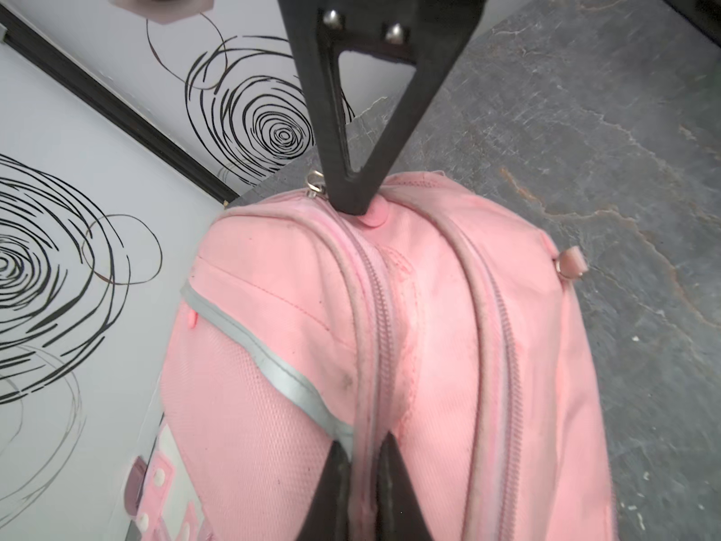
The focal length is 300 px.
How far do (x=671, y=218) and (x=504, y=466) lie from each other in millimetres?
227

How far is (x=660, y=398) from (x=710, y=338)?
43 millimetres

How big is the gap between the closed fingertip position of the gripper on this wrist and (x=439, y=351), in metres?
0.039

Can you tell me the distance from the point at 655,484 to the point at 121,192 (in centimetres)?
74.3

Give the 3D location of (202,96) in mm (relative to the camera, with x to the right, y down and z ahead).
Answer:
(-286, -294, 557)

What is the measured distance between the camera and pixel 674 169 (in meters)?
0.218

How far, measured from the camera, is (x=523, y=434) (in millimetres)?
95

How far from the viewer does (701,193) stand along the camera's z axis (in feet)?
0.664

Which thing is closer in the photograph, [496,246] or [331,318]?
[331,318]

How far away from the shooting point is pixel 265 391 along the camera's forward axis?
0.116 metres

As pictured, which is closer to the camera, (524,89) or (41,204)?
(524,89)

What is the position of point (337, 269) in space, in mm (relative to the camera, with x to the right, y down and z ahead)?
(-8, 0, 112)

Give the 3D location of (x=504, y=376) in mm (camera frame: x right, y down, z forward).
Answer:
(49, 34, 102)

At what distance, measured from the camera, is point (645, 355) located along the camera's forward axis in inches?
7.22

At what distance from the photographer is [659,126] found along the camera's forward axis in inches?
9.29

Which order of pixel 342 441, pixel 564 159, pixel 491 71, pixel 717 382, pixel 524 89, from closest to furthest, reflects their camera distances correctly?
pixel 342 441, pixel 717 382, pixel 564 159, pixel 524 89, pixel 491 71

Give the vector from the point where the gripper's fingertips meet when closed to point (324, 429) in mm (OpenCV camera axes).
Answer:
(-12, -6, 1)

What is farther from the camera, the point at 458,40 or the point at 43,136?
the point at 43,136

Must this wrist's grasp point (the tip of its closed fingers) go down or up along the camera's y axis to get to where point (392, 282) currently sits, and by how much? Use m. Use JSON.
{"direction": "up", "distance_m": 0.048}

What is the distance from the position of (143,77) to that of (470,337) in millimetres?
679

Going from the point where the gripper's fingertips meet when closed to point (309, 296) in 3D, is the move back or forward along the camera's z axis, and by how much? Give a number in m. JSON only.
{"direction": "forward", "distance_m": 0.023}

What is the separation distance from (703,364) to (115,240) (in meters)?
0.711

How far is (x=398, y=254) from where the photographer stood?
5.06 inches

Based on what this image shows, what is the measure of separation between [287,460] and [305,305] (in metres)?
0.049

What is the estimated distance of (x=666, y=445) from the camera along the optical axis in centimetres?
16.3

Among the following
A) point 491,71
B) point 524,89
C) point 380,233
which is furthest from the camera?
point 491,71

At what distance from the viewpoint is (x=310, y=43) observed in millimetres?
104
